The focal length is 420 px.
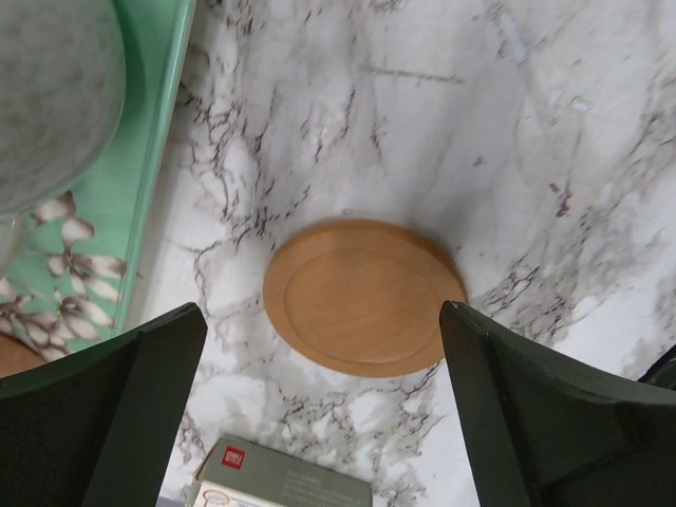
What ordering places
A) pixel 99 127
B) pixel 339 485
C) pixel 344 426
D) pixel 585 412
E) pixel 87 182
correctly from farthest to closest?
1. pixel 339 485
2. pixel 344 426
3. pixel 87 182
4. pixel 99 127
5. pixel 585 412

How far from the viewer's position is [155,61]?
0.13 metres

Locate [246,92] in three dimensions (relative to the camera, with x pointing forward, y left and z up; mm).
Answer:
(140, 32, 56)

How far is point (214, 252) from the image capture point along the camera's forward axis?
185mm

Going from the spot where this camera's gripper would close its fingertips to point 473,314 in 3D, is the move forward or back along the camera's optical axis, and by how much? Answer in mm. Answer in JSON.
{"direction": "back", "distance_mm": 24}

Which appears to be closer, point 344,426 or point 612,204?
point 612,204

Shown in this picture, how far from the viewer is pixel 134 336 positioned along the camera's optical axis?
0.342 ft

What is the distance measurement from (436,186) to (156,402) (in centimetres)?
11.2

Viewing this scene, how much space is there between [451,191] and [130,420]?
12.1 cm

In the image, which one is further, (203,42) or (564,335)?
(564,335)

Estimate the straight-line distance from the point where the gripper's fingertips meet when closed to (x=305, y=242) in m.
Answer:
0.03

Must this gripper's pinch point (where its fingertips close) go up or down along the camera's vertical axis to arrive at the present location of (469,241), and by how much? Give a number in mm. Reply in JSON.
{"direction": "up", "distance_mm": 25}

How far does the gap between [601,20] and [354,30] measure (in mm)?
68

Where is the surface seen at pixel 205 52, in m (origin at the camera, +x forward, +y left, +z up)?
(0.134, 0.045, 0.068)

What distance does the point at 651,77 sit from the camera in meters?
0.12

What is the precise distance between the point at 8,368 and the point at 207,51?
8.76 inches

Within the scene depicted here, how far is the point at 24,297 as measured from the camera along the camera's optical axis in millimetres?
220

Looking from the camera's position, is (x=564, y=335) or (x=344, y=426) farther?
(x=344, y=426)

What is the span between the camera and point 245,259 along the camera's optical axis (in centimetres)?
18.4

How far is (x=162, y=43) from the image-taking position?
0.13m

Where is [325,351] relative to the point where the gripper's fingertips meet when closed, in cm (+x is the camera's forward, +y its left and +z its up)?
(5.3, 0.1, -2.6)

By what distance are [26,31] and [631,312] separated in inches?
8.33

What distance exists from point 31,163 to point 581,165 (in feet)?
0.52

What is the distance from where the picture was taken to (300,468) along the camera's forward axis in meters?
0.28

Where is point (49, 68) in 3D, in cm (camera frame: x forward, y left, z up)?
(9.0, 6.4, 4.2)

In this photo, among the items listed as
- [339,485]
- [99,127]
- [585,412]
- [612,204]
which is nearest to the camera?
[585,412]

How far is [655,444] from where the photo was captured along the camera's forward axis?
0.171 feet
